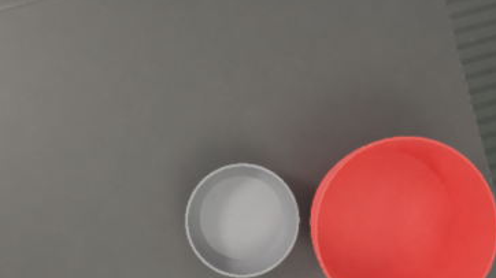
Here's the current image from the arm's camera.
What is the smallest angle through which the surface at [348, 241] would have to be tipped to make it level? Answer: 0°.
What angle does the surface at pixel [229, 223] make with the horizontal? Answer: 0°.
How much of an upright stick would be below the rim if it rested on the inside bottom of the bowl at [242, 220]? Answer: 22 mm.
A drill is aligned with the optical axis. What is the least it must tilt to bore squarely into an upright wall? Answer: 86°.
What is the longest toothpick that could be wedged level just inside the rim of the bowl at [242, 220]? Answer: 91 mm.
